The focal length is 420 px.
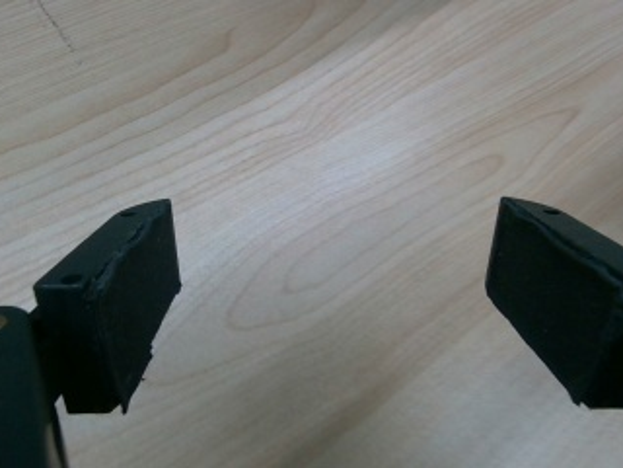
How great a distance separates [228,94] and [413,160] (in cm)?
8.7

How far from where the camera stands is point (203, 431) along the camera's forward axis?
12.1cm

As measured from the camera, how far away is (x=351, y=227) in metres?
0.156

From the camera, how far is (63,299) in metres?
0.067

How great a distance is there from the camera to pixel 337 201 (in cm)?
16.2

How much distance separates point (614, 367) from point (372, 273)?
8.1 cm

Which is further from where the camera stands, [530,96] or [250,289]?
[530,96]

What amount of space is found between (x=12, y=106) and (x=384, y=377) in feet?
0.627

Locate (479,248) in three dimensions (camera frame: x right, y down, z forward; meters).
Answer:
(0.061, 0.005, 0.153)

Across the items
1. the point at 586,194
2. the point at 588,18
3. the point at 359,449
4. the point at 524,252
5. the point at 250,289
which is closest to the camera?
the point at 524,252

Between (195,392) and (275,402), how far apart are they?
24mm

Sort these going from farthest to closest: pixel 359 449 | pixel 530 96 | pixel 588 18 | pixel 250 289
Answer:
pixel 588 18 > pixel 530 96 > pixel 250 289 > pixel 359 449

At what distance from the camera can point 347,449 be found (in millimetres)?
120

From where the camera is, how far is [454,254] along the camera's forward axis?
0.152 m

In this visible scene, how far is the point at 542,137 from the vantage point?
18.0 cm

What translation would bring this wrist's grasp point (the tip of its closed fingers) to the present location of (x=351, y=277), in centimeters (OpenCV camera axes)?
(0.5, 1.3, 3.5)

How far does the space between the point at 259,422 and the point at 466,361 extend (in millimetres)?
66

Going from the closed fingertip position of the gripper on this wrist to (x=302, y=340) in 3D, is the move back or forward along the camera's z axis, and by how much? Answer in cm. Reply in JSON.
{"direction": "forward", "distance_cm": 2.3}

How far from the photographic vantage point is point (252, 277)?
146 millimetres

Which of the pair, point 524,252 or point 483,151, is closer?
point 524,252

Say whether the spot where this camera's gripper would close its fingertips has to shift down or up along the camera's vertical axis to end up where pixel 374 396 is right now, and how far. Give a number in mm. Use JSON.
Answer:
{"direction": "down", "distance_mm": 47}

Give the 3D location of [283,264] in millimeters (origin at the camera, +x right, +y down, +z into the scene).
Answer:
(-10, 11, 148)

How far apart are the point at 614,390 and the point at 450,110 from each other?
5.50 inches

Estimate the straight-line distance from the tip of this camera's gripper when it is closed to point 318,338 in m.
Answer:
0.040

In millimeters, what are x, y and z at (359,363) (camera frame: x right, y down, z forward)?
(15, 40, 132)

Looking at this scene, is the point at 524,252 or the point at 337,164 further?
the point at 337,164

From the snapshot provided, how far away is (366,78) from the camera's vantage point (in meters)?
0.196
